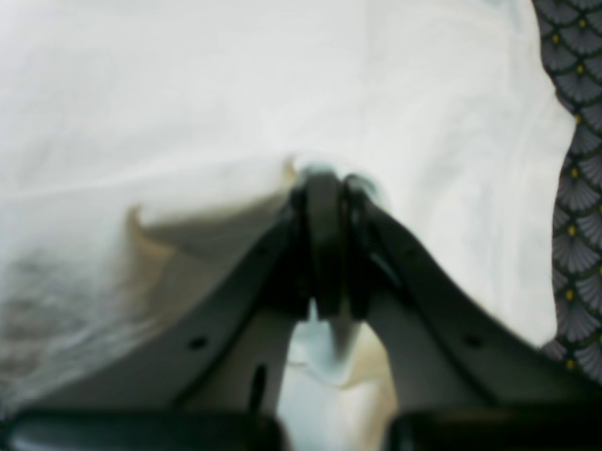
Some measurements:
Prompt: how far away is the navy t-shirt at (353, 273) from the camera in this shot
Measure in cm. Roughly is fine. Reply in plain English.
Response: I can't answer that: there isn't a navy t-shirt in the photo.

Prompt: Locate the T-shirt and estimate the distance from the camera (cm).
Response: (188, 94), 21 centimetres

